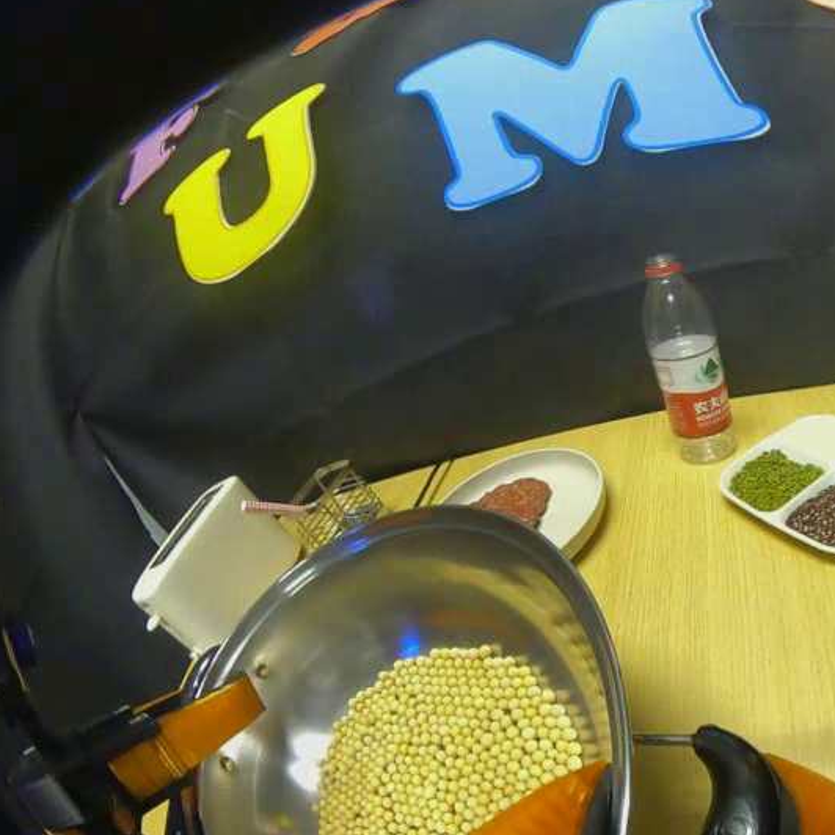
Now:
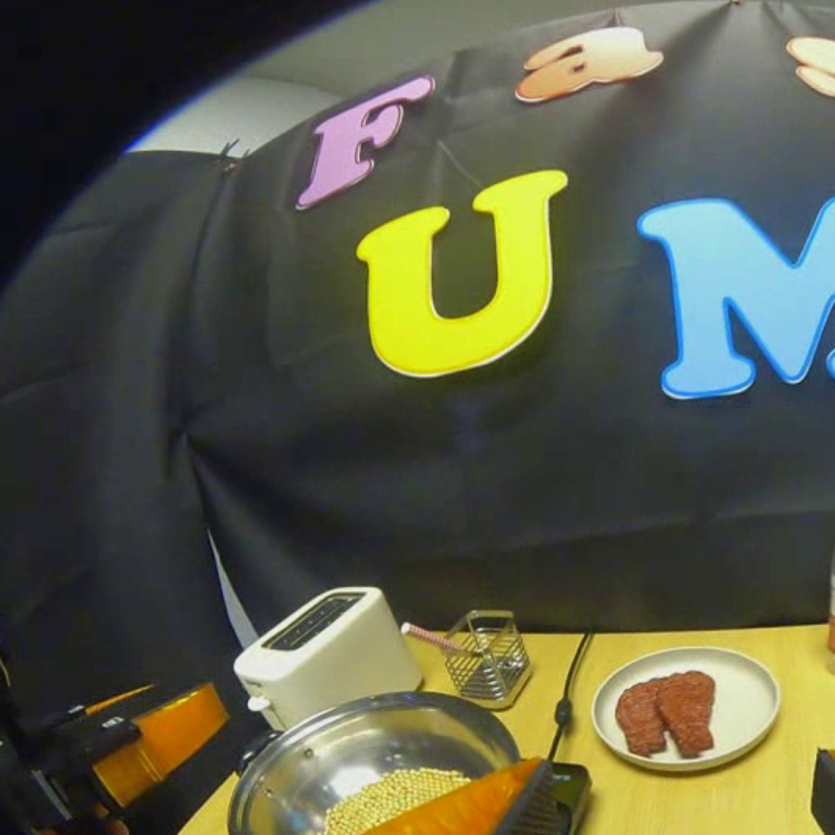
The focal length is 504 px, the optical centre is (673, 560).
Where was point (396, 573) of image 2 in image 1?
[259, 455]
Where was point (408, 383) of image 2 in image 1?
[222, 289]
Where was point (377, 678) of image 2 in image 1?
[256, 566]
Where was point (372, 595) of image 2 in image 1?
[229, 484]
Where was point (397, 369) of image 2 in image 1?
[208, 281]
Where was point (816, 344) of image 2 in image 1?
[606, 124]
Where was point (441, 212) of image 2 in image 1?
[223, 153]
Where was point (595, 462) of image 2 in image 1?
[397, 292]
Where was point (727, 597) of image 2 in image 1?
[570, 398]
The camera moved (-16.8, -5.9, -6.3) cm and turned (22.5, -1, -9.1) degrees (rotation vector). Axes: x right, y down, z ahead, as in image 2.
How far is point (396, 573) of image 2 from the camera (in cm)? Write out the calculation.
Match in image 1: (259, 455)
Lens distortion: too large to triangulate
Depth by eye: about 71.1 cm
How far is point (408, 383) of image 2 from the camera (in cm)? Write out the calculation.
Match in image 1: (222, 289)
Lens distortion: too large to triangulate
Depth by eye: about 58.2 cm
